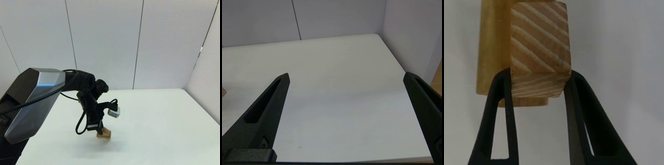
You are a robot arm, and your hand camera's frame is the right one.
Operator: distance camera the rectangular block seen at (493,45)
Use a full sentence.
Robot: From the lens, the rectangular block seen at (493,45) is about 0.126 meters away.
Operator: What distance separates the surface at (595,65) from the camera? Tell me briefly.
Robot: The surface at (595,65) is at a depth of 0.191 meters.
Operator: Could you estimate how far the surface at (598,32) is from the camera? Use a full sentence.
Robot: The distance between the lens and the surface at (598,32) is 0.182 meters.
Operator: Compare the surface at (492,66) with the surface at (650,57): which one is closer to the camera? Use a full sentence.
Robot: In the depth comparison of the surface at (492,66) and the surface at (650,57), the closer one is the surface at (492,66).
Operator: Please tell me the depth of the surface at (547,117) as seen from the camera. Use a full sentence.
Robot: The camera sees the surface at (547,117) at a depth of 0.202 meters.
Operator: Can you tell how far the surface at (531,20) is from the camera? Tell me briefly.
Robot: The scene depth at the surface at (531,20) is 0.108 meters.
